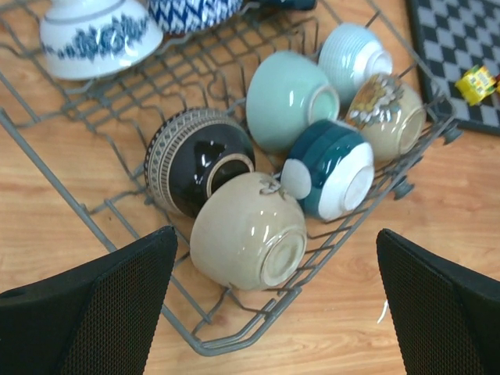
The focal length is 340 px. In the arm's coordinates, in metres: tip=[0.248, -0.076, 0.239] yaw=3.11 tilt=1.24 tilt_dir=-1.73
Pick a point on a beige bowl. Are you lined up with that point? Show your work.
Beige bowl: pixel (248, 238)
Where the gripper would land if lowered vertically: (209, 269)
Error right in the picture ≈ 0.023 m
Error up in the picture ≈ 0.023 m
Picture right, in the arm's axes = (cos(yaw), sin(yaw)) = (cos(3.11), sin(3.11)) = (-1.000, 0.032)
Picture up, in the arm's axes = (-sin(yaw), cos(yaw)) = (-0.032, -1.000)
Move = error right · picture right + error up · picture up = 0.023 · (-1.000, 0.032) + 0.023 · (-0.032, -1.000) = (-0.024, -0.022) m
Target = tip + move = (0.248, -0.076) + (-0.024, -0.022) = (0.224, -0.098) m
Distance to move = √((-0.024)² + (-0.022)²) = 0.033 m
Lined up (within 0.02 m)? 0.033 ≥ 0.02, so no
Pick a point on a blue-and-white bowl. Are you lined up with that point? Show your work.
Blue-and-white bowl: pixel (326, 179)
Where the gripper would land if lowered vertically: (209, 269)
Error right in the picture ≈ 0.100 m
Error up in the picture ≈ 0.089 m
Picture right, in the arm's axes = (cos(yaw), sin(yaw)) = (cos(3.11), sin(3.11)) = (-1.000, 0.032)
Picture up, in the arm's axes = (-sin(yaw), cos(yaw)) = (-0.032, -1.000)
Move = error right · picture right + error up · picture up = 0.100 · (-1.000, 0.032) + 0.089 · (-0.032, -1.000) = (-0.103, -0.086) m
Target = tip + move = (0.248, -0.076) + (-0.103, -0.086) = (0.145, -0.162) m
Distance to move = √((-0.103)² + (-0.086)²) = 0.134 m
Lined up (within 0.02 m)? 0.134 ≥ 0.02, so no
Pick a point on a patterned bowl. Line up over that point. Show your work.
Patterned bowl: pixel (101, 35)
Where the gripper would land if lowered vertically: (209, 269)
Error right in the picture ≈ -0.118 m
Error up in the picture ≈ 0.190 m
Picture right, in the arm's axes = (cos(yaw), sin(yaw)) = (cos(3.11), sin(3.11)) = (-1.000, 0.032)
Picture up, in the arm's axes = (-sin(yaw), cos(yaw)) = (-0.032, -1.000)
Move = error right · picture right + error up · picture up = -0.118 · (-1.000, 0.032) + 0.190 · (-0.032, -1.000) = (0.112, -0.194) m
Target = tip + move = (0.248, -0.076) + (0.112, -0.194) = (0.360, -0.270) m
Distance to move = √(0.112² + (-0.194)²) = 0.224 m
Lined up already (within 0.02 m)? 0.224 ≥ 0.02, so no
